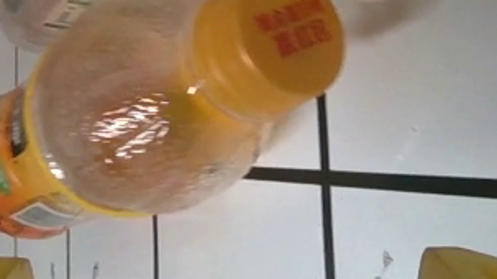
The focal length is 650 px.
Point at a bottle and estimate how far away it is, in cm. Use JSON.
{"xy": [146, 109], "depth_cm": 15.3}
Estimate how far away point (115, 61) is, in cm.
15.8
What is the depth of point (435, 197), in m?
0.141
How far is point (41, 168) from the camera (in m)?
0.188
